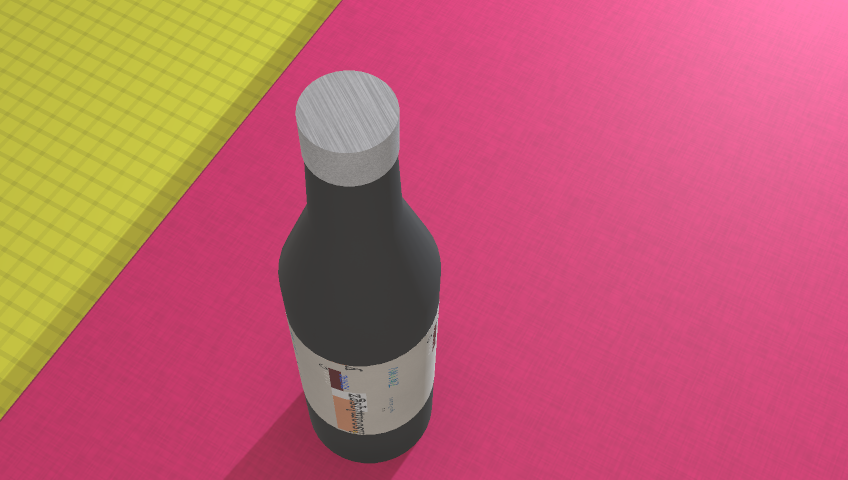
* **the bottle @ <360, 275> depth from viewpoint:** 336mm
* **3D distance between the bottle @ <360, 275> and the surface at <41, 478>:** 228mm
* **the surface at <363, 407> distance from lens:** 412mm
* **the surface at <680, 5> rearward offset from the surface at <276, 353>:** 123mm
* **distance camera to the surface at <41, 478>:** 469mm
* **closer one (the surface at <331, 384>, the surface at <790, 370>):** the surface at <331, 384>
